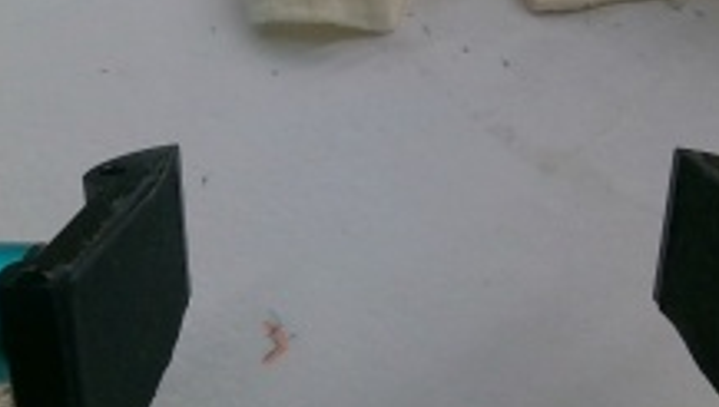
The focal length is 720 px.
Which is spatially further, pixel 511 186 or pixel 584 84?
pixel 584 84

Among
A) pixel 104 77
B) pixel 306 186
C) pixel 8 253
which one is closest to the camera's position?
pixel 8 253

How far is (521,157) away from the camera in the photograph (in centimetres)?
20.9

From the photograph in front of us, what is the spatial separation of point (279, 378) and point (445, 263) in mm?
51

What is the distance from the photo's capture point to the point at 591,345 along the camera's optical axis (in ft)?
0.567

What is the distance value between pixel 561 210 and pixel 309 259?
0.070 metres

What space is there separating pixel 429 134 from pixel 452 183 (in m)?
0.020

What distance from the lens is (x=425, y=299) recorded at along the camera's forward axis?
0.590 feet

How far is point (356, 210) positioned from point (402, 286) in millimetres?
26

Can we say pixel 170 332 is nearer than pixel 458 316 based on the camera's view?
Yes

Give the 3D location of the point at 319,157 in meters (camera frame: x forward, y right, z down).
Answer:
(0.208, -0.011, -0.014)

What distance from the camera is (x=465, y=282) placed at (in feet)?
0.599

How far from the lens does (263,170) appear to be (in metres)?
0.204

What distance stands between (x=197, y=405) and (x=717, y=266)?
4.46 inches

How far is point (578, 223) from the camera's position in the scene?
195 millimetres

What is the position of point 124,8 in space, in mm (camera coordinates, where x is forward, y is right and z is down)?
(249, -83, -69)

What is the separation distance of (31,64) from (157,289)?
0.554 ft

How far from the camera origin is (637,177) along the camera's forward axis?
0.205 metres

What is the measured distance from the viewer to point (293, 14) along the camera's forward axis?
238mm

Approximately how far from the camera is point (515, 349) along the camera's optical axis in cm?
17.2

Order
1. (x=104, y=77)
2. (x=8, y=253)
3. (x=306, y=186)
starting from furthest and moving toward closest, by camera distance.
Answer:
(x=104, y=77) → (x=306, y=186) → (x=8, y=253)

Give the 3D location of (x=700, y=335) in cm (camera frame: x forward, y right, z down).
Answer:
(9.6, 4.5, 1.7)

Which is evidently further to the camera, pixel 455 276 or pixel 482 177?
pixel 482 177
